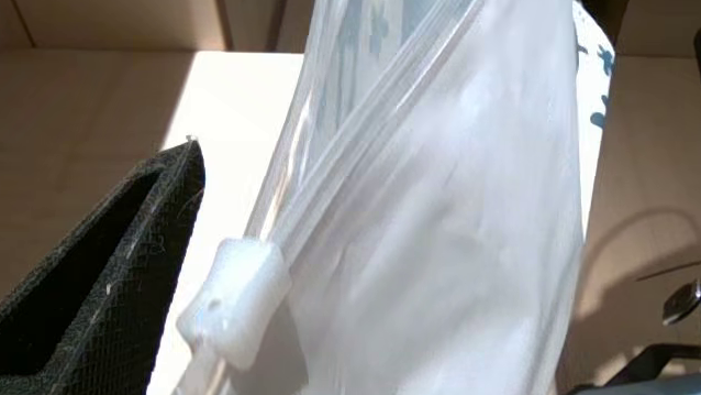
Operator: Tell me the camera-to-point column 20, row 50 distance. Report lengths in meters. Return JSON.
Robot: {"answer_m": 0.481}
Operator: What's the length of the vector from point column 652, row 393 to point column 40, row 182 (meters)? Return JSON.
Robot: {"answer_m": 0.739}
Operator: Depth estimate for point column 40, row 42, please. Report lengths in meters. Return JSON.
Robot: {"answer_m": 0.482}
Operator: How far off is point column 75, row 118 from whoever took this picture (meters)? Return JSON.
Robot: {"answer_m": 0.438}
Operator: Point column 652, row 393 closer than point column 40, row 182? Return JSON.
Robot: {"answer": false}
